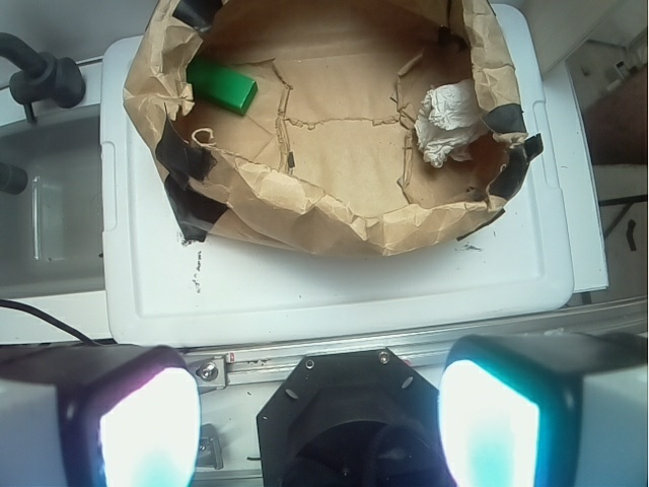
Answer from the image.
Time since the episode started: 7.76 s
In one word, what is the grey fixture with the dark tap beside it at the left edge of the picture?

Sink

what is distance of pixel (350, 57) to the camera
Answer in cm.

32.6

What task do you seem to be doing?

I seem to be reaching towards an open container to pick up or drop off something.

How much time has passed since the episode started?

7.76 seconds

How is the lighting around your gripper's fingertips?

The fingertips are glowing so brightly that they look washed out to white, with coloured edges.

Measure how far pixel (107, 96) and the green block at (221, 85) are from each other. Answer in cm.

13.0

